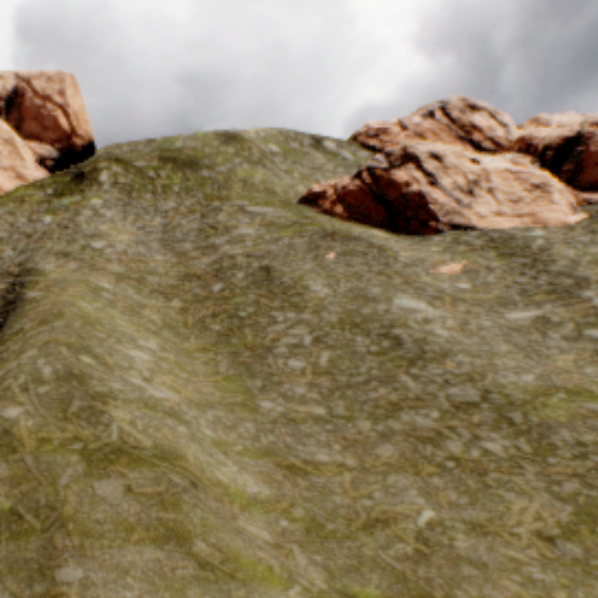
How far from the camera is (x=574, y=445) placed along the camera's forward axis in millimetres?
25868

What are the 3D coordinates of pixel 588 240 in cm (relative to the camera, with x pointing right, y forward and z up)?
(1535, 4369, 293)

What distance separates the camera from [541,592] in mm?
19912

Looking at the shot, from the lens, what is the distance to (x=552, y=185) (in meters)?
50.8

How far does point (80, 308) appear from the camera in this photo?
3162cm

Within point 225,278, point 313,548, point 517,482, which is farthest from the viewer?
point 225,278

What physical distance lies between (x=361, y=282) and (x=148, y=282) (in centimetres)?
1232

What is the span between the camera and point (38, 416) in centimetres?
2229

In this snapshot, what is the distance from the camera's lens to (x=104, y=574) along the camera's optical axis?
16694 millimetres

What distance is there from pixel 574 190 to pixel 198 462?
39261mm

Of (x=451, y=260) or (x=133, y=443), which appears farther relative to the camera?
(x=451, y=260)

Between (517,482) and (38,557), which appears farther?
(517,482)

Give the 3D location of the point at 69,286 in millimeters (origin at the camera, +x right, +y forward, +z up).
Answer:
(-12107, 35553, 658)

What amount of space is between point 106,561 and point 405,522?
380 inches

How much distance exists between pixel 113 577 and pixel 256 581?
12.8 ft

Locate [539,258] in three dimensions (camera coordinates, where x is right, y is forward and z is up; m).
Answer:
(12.55, 42.38, 1.95)

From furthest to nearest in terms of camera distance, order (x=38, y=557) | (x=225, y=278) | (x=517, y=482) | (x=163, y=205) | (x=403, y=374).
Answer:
1. (x=163, y=205)
2. (x=225, y=278)
3. (x=403, y=374)
4. (x=517, y=482)
5. (x=38, y=557)

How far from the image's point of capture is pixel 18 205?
55.1 metres

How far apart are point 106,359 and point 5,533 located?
417 inches

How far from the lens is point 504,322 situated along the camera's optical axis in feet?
118

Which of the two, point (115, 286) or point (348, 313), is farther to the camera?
point (115, 286)

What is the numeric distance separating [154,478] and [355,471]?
7468 millimetres

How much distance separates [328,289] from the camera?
38737 millimetres
